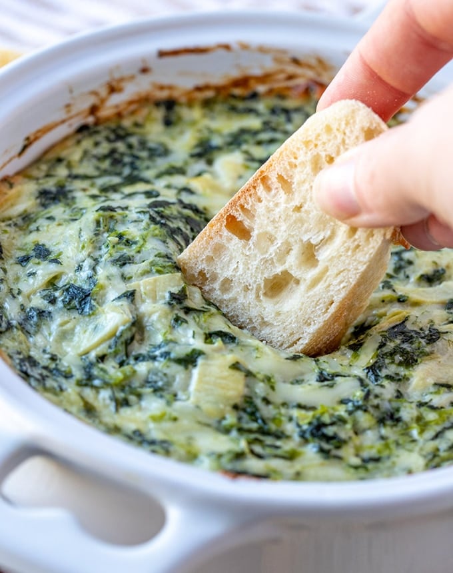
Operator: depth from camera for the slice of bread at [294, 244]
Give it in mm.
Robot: 293
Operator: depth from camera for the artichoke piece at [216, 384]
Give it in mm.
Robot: 265
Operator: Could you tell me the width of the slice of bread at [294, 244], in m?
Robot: 0.047
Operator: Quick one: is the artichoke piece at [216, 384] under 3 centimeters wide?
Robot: Yes
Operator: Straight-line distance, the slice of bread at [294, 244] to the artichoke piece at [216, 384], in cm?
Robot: 4.9
